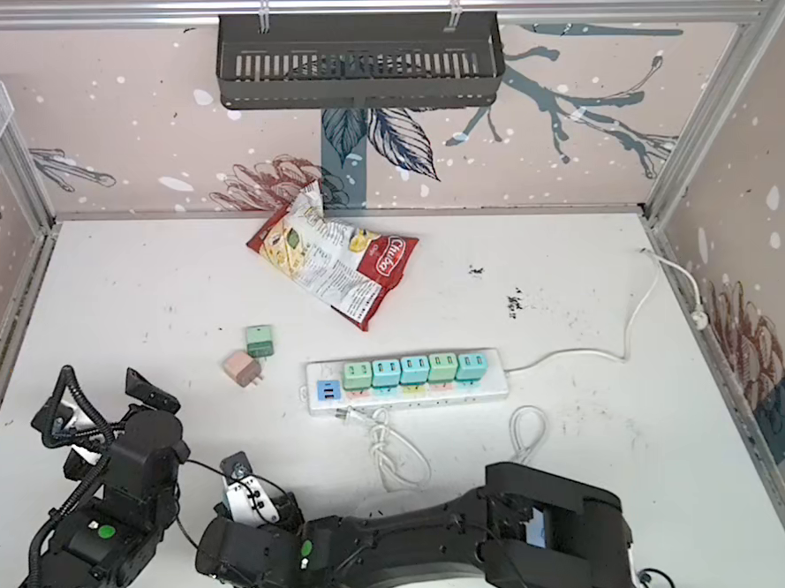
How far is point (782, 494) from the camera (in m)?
0.937
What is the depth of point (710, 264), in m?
1.117
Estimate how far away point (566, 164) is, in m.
1.202
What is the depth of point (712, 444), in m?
0.927
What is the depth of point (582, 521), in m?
0.512
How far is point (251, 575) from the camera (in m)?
0.632
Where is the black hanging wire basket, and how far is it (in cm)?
(367, 60), 107.6 cm
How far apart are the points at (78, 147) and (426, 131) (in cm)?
63.0
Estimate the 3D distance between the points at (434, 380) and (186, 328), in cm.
41.3
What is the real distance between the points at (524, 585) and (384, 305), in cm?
64.3
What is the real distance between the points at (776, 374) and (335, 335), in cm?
65.9
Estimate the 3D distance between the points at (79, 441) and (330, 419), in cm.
38.9
